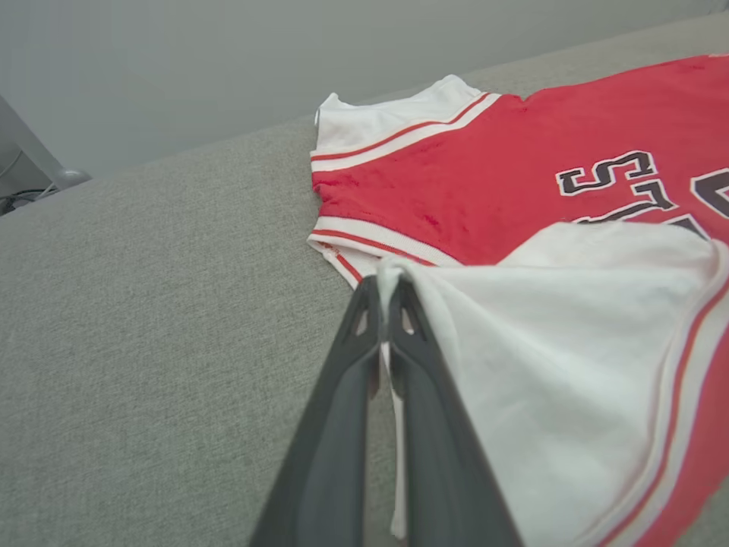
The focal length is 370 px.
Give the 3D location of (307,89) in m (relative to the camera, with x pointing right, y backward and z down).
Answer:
(-0.082, -0.528, -0.269)

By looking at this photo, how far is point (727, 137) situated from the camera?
0.763 feet

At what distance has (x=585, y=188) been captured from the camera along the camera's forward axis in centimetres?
21.8

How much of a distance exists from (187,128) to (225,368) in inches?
18.40

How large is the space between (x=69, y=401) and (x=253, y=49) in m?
0.456

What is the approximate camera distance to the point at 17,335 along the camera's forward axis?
8.40 inches

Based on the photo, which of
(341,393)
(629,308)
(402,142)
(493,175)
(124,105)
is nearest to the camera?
(341,393)

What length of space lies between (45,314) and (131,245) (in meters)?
0.063

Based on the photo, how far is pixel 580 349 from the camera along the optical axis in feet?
0.491

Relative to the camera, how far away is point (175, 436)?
16.7cm

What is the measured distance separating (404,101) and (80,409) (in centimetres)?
29.0

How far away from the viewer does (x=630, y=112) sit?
10.24 inches

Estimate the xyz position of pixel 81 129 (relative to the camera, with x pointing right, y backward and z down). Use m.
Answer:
(-0.384, -0.488, -0.195)

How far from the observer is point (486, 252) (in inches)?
7.79

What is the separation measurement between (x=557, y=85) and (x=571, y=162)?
4.58 inches

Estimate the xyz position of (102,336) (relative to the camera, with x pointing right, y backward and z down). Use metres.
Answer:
(-0.143, -0.202, 0.034)

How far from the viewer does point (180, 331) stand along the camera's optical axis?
197mm

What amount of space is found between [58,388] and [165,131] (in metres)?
0.441

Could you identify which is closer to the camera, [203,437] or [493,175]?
[203,437]

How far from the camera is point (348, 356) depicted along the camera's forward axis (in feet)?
0.253

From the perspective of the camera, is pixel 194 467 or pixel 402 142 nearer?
pixel 194 467

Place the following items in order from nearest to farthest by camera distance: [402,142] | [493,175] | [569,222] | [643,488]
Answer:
[643,488] → [569,222] → [493,175] → [402,142]
